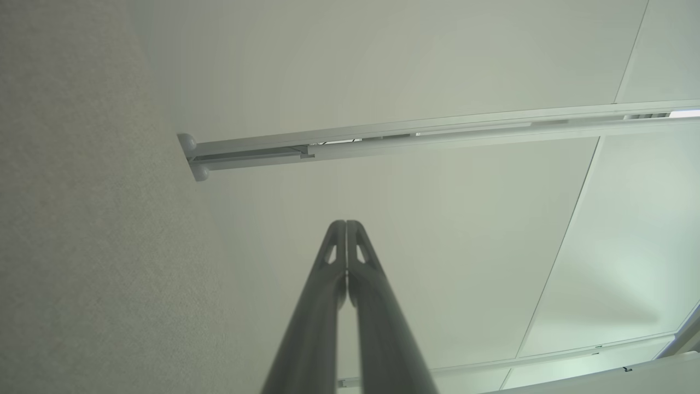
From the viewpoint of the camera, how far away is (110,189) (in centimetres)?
19.8

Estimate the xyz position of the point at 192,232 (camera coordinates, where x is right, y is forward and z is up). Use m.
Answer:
(-0.185, 0.316, -0.029)

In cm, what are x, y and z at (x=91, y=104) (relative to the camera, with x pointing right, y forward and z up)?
(-19.0, 19.0, 7.7)

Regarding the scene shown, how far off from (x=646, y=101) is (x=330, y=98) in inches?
31.90

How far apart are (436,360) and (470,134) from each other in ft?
2.981

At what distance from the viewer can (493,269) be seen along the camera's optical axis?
86.2cm

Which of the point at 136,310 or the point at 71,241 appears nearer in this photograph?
the point at 71,241

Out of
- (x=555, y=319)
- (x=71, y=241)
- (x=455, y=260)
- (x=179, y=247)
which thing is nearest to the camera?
(x=71, y=241)

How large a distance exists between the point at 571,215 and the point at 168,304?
39.34 inches

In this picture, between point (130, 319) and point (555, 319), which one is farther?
point (555, 319)

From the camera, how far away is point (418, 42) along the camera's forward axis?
537 millimetres

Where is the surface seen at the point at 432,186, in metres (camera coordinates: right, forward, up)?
(0.221, 0.708, 0.058)

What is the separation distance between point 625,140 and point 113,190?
1057mm

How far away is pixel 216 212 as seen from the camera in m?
0.697

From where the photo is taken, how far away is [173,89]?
0.533 metres

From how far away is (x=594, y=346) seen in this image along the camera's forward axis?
1125 millimetres

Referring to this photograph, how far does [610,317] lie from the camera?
3.407ft

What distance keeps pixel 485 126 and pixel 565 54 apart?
0.224 m

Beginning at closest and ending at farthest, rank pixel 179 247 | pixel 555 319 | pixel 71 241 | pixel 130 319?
1. pixel 71 241
2. pixel 130 319
3. pixel 179 247
4. pixel 555 319

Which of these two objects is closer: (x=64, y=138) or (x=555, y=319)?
(x=64, y=138)

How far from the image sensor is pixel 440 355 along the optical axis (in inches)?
41.83

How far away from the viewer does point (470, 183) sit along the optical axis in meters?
0.711

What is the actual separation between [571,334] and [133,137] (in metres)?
1.503
